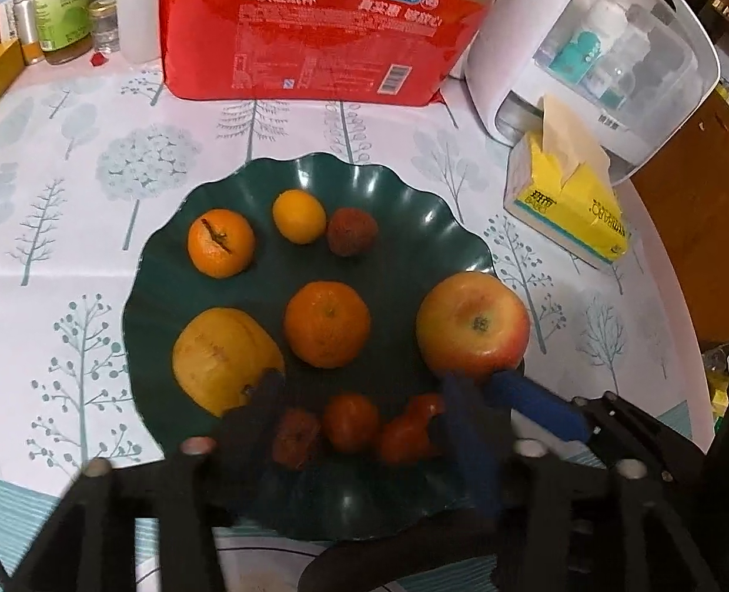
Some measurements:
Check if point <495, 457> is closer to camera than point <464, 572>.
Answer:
Yes.
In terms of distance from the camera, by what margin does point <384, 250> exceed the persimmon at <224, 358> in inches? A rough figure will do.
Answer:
4 in.
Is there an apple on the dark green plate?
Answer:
Yes, there is a red and yellow apple on the plate.
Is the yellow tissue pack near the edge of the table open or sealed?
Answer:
It is open, with a tissue sticking out of the top.
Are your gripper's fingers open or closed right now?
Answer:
My gripper is open, with its fingers spread apart.
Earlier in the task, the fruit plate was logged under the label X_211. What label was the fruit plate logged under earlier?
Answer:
X_211
